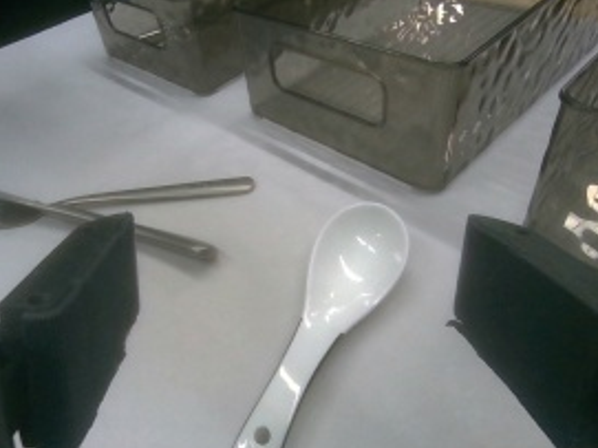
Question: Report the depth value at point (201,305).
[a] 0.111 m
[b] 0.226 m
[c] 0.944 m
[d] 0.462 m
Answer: b

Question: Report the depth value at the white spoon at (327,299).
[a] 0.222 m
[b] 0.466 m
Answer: a

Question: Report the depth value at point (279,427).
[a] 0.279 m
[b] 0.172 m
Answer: b

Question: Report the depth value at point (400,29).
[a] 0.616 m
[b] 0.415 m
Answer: b

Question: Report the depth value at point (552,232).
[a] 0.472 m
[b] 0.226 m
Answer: b

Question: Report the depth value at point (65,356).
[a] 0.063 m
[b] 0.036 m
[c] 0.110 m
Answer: a

